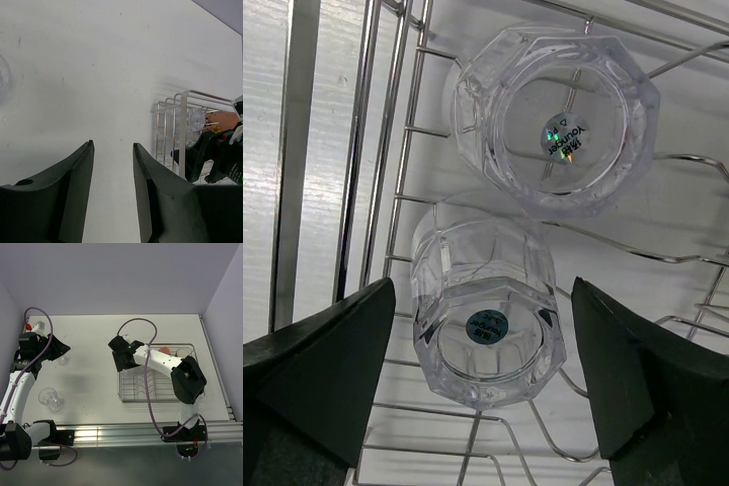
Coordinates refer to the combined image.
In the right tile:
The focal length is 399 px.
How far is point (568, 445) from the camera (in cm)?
28.5
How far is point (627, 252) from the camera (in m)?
0.229
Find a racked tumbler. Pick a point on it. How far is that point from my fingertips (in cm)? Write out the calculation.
Where the fingertips would meet: at (481, 290), depth ~ 14.9 cm
Racked tumbler: at (486, 326), depth ~ 12.1 cm
Ahead = object depth - fingertip depth = 12.1 - 14.9 = -2.8 cm
Right of the fingertips ~ 0.2 cm
Down from the fingertips ~ 0.8 cm
Straight-line distance = sqrt(ahead**2 + right**2 + down**2) = sqrt((-2.8)**2 + 0.2**2 + 0.8**2) = 2.9 cm
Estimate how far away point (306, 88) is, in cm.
8.1
